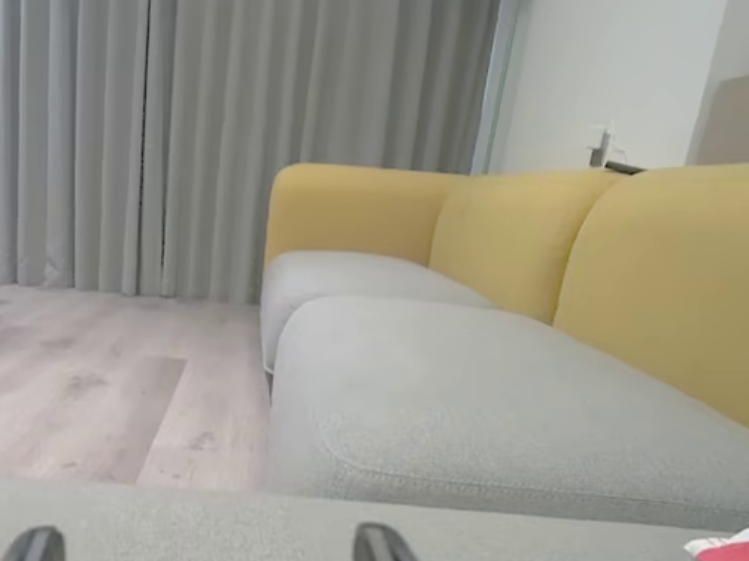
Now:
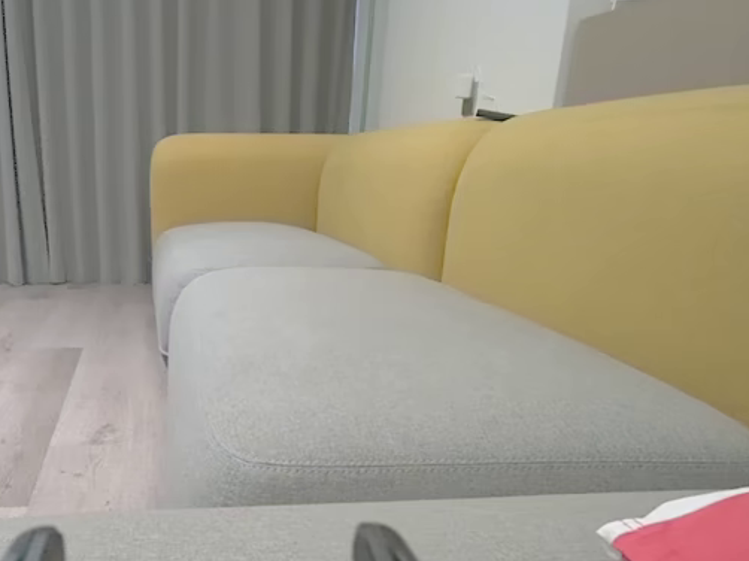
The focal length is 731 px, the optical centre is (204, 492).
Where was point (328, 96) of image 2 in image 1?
[454, 137]
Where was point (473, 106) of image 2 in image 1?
[602, 158]
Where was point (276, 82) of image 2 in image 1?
[403, 121]
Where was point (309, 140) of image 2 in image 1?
[430, 179]
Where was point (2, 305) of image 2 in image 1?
[114, 312]
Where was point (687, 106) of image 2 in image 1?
out of view
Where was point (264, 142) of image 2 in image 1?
[385, 177]
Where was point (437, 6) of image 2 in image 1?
[575, 57]
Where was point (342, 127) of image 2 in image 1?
[464, 168]
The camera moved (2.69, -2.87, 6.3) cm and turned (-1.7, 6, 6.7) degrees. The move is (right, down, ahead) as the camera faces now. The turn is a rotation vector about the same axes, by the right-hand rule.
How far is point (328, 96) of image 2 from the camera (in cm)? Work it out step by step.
Same point in image 1: (454, 137)
Lens distortion: small
With the camera's turn undone = (454, 137) rotated by (1.7, -6, -6.7) degrees = (331, 98)
Disparity in x = 331 - 328 = 3 px, too small to triangulate
Estimated depth ≈ 338.6 cm
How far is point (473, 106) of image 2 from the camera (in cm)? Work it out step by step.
Same point in image 1: (602, 158)
Lens distortion: too large to triangulate
Estimated depth ≈ 212.2 cm
